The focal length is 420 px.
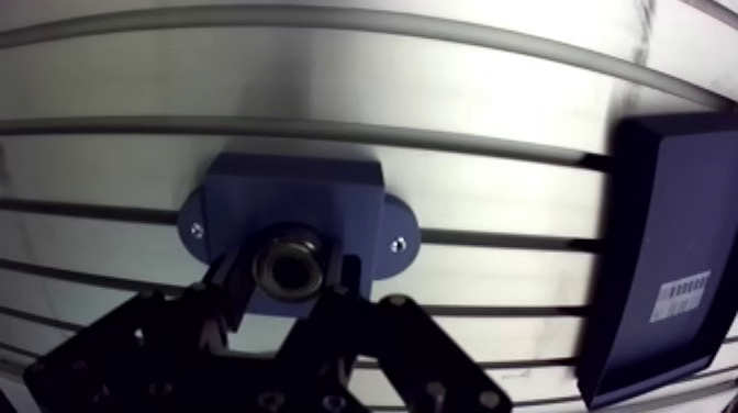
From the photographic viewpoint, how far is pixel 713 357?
239mm

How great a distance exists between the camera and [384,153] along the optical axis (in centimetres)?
18.6

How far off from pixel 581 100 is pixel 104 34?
0.223 metres

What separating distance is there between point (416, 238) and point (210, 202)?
9.5cm

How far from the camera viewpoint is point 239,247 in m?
0.167

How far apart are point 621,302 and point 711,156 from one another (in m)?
0.103

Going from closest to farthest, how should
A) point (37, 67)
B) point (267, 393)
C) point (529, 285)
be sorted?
1. point (267, 393)
2. point (37, 67)
3. point (529, 285)

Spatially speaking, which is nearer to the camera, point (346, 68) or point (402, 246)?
point (346, 68)

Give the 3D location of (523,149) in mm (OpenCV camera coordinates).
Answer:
(77, -33, 194)

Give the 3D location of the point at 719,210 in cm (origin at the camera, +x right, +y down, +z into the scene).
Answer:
(22.9, -0.5, 19.9)

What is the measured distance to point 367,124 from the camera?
0.186 m

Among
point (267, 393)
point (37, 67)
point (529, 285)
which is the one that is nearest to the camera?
point (267, 393)

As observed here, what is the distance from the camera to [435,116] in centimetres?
17.8

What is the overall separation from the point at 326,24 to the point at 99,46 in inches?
4.20

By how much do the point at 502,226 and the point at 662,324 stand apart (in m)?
0.171

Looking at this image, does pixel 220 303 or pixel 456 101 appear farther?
pixel 456 101

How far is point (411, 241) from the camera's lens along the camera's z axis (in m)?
0.198

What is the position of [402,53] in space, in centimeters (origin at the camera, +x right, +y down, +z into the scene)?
(1.6, -6.8, 16.4)

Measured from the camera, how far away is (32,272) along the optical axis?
220mm

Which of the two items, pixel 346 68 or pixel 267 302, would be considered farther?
pixel 267 302

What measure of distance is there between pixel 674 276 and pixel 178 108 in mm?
308

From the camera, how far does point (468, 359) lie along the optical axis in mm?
102

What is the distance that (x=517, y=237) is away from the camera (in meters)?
0.218
